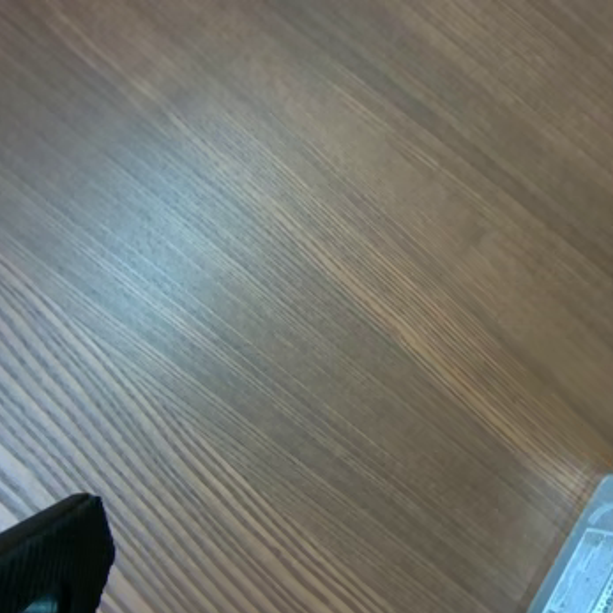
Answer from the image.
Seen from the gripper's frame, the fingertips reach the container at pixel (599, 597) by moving 108 millimetres to the right, 180 millimetres down and 126 millimetres forward.
